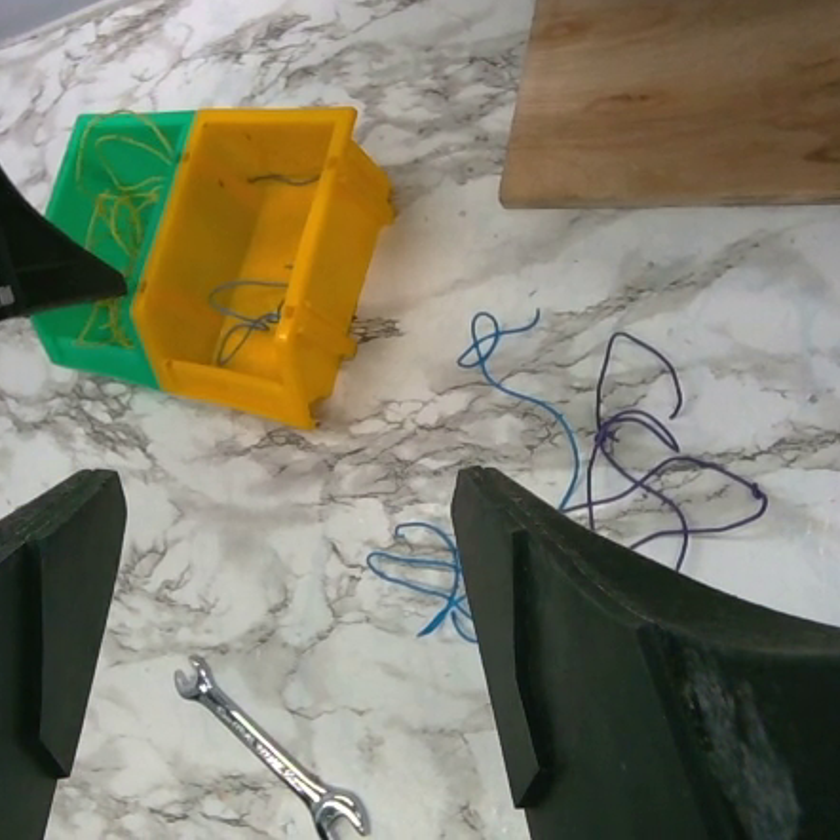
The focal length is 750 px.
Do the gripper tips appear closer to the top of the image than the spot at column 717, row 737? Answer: Yes.
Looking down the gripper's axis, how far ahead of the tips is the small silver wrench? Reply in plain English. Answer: Moving straight along its axis, the tool tip reaches the level of the small silver wrench after 0.2 inches.
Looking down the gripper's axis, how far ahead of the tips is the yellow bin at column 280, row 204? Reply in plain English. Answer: Moving straight along its axis, the tool tip reaches the level of the yellow bin after 14.0 inches.
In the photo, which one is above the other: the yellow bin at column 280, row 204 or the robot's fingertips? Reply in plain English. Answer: The yellow bin at column 280, row 204 appears above the robot's fingertips in the photo.
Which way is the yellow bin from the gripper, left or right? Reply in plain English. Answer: To reach the yellow bin, the hand has to go left.
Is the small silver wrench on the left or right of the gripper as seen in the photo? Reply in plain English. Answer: For alignment with the small silver wrench, the direction of travel is right.
